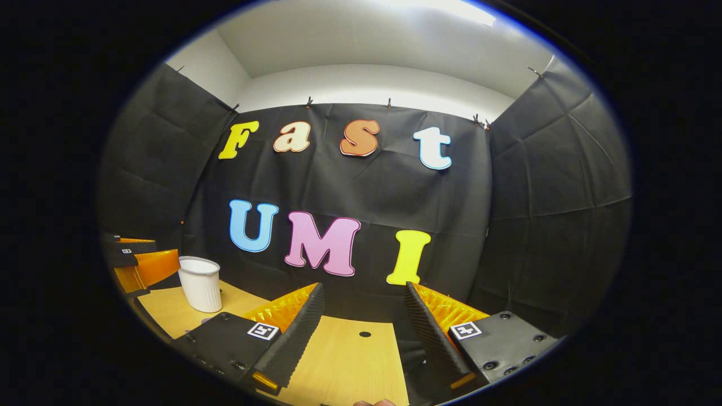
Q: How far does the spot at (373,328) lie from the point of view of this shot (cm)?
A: Close to 71.7 cm.
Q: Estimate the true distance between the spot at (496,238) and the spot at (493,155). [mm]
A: They're about 551 mm apart.
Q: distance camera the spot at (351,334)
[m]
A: Approximately 0.650 m.
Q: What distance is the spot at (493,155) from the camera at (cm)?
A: Estimated at 81.4 cm.
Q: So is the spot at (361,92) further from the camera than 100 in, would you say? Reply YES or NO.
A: NO.
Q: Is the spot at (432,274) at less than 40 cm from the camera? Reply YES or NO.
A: NO.
